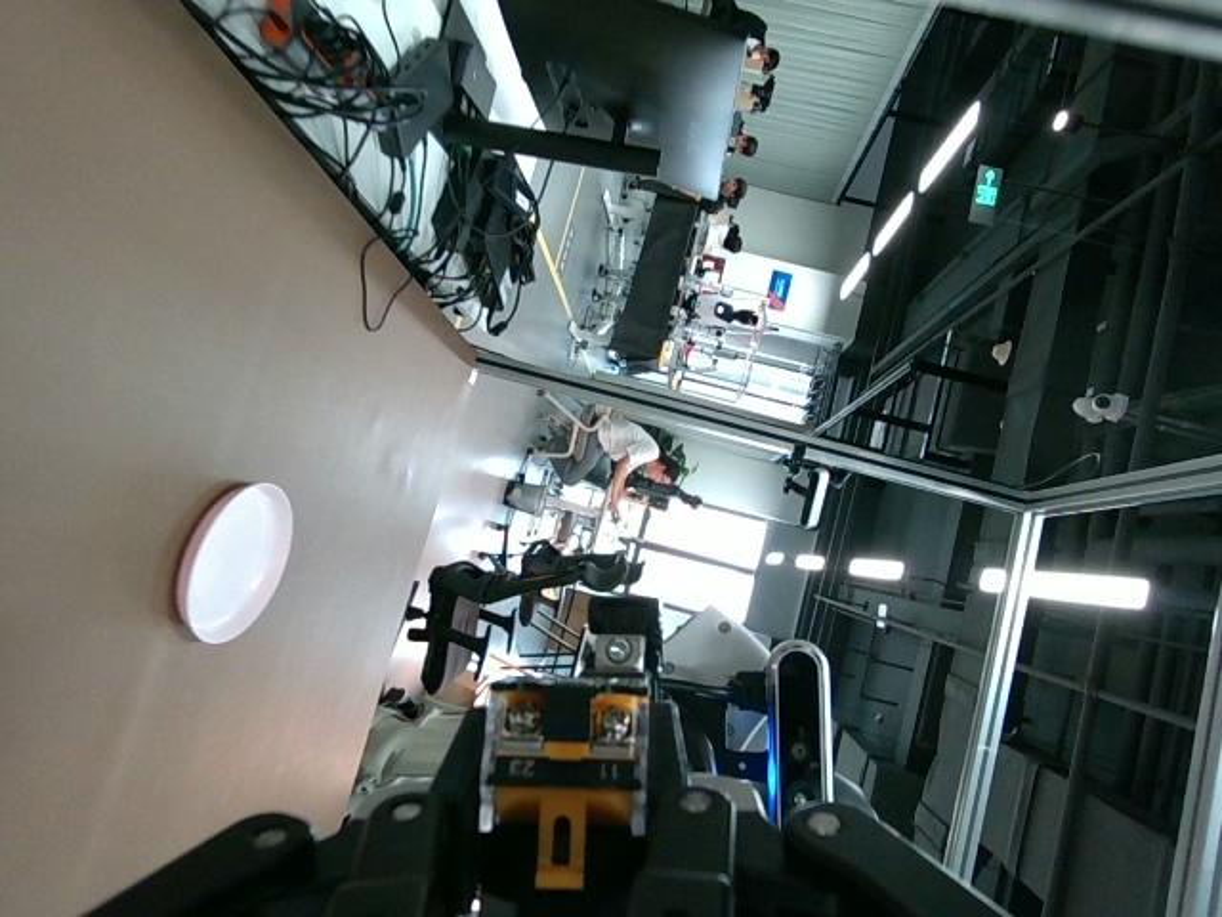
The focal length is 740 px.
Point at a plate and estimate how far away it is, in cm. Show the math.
Location: (235, 554)
Edges: (196, 636), (272, 484)
Apparent size = sqrt((272 - 196)^2 + (636 - 484)^2) = 170 px
True size ≈ 18.3 cm
Depth = focal length * true size / apparent size = 740 * 18.3 / 170 = 79.7 cm
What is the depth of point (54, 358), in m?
0.539
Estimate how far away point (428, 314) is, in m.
1.236
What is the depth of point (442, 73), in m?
1.007
